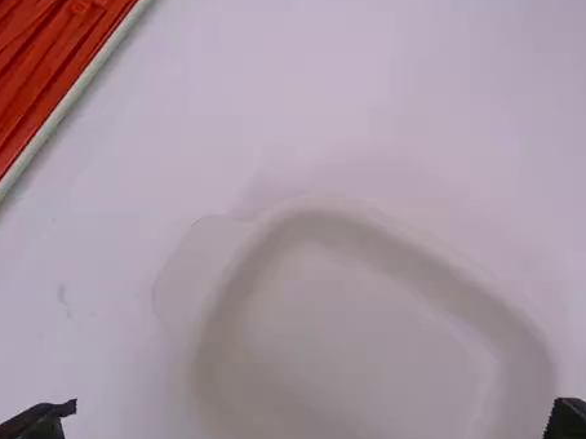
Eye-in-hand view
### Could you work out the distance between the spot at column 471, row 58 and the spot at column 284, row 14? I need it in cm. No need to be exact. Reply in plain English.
In the real scene, the spot at column 471, row 58 and the spot at column 284, row 14 are separated by 13 centimeters, point to point.

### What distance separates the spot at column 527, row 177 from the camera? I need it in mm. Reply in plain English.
In camera coordinates, the spot at column 527, row 177 has a depth of 328 millimeters.

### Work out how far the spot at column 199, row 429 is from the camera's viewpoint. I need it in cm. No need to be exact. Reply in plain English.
From where the picture was taken, the spot at column 199, row 429 is about 26 centimeters away.

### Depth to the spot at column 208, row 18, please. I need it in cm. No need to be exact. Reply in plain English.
Seen from the camera, the spot at column 208, row 18 lies at a depth of 32 centimeters.

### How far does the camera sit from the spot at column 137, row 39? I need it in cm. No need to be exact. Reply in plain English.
The spot at column 137, row 39 lies at roughly 31 centimeters from the camera.

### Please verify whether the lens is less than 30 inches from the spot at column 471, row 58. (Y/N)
Y.

